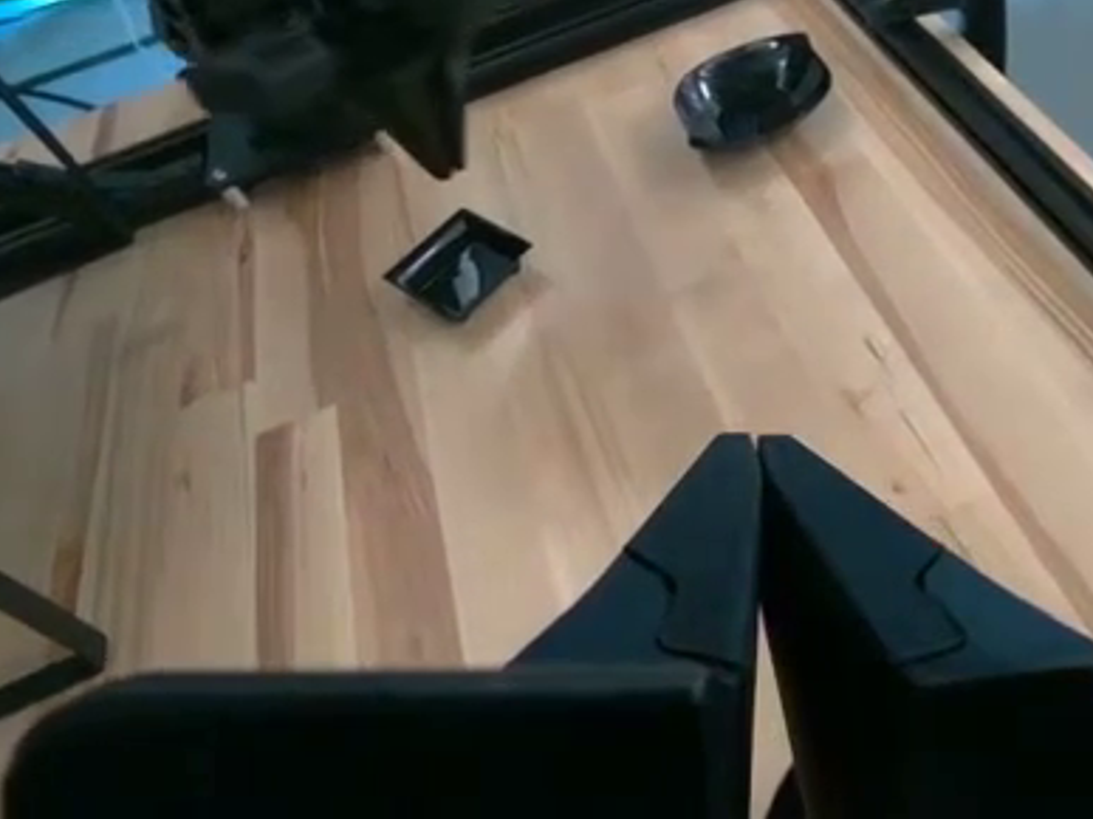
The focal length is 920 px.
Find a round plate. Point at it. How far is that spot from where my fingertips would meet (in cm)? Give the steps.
Where the fingertips would meet: at (765, 469), depth ≈ 10.9 cm
Round plate: at (752, 91), depth ≈ 52.5 cm
Forward = object depth - fingertip depth = 52.5 - 10.9 = 41.6 cm
Right of the fingertips ≈ 3.3 cm
Down from the fingertips ≈ -14.5 cm
Total distance = √(forward² + right² + down²) = √(41.6² + 3.3² + (-14.5)²) = 44.2 cm
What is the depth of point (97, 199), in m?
0.590
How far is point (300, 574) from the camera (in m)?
0.408
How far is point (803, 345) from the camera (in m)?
0.432
